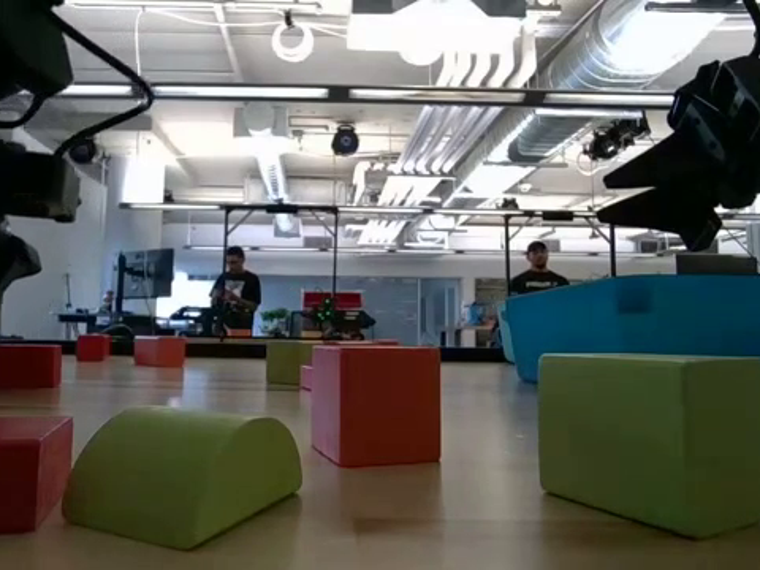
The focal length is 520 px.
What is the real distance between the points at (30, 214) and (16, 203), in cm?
2.2
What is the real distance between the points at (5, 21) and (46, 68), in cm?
3.0
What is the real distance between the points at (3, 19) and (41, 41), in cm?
2.8
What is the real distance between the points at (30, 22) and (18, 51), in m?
0.027
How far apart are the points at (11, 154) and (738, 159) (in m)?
0.488
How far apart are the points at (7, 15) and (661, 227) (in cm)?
49.8
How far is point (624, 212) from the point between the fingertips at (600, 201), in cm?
3.1
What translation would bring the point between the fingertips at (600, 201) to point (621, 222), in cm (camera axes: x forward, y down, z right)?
1.2, 1.6, 2.5
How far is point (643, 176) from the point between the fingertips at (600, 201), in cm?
4.2
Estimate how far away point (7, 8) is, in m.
0.285
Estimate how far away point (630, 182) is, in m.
0.399
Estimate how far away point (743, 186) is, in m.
0.396
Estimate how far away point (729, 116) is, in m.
0.361
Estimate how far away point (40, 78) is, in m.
0.310
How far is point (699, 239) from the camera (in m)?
0.449
